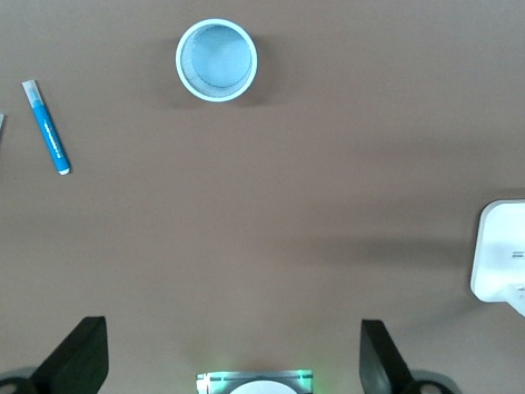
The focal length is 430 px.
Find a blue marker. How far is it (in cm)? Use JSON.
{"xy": [40, 112], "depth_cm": 57.7}
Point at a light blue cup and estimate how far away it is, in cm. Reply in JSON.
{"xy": [216, 55], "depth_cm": 56.3}
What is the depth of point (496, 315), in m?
0.71
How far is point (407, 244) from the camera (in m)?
0.66
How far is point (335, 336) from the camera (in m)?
0.71
